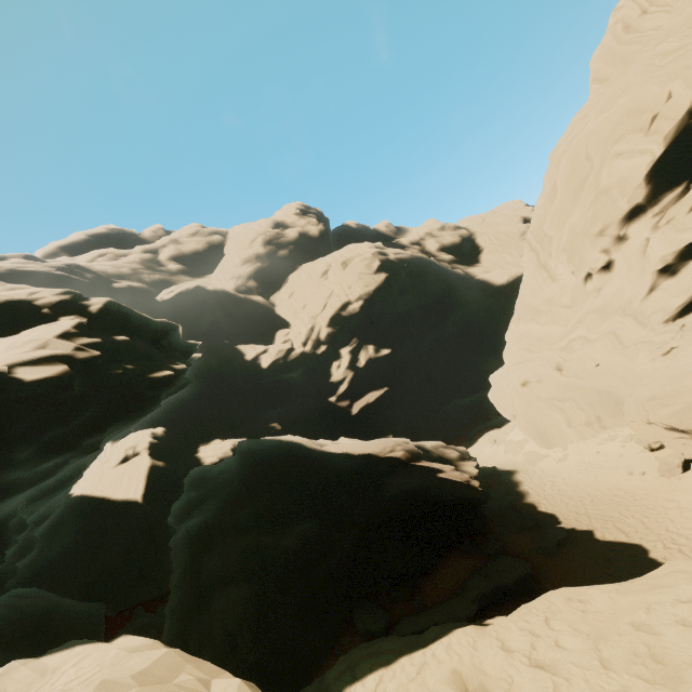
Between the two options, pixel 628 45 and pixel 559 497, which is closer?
pixel 559 497

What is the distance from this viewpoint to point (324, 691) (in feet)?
22.1

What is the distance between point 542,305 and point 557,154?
1248cm

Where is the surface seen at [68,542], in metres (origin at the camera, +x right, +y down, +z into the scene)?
(-23.18, 16.40, 28.92)

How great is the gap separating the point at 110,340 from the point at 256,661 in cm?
1374

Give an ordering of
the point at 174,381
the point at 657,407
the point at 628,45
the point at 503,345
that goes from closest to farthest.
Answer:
1. the point at 174,381
2. the point at 657,407
3. the point at 628,45
4. the point at 503,345

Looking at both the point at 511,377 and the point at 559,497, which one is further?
the point at 511,377

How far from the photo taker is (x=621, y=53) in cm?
2892

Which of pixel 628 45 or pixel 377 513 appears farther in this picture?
pixel 628 45

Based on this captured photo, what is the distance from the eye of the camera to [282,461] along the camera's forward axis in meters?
20.7

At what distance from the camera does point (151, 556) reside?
30.1 m

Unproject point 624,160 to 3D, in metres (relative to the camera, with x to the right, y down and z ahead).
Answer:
(17.12, -11.41, 21.28)

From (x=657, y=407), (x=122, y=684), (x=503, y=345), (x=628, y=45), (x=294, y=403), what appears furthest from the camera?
(x=503, y=345)

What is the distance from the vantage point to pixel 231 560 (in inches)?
658

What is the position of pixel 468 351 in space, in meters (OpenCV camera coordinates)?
(22.32, 1.08, 62.94)

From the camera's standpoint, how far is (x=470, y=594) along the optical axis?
14430 millimetres

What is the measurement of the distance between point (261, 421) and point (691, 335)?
43572 mm

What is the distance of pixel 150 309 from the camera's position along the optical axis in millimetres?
63344

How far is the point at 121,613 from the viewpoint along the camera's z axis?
2766 cm

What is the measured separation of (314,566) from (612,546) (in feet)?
43.2

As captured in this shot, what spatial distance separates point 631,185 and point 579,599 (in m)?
24.1

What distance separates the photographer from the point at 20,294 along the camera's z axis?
14.6 metres

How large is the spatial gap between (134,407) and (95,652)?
730 cm
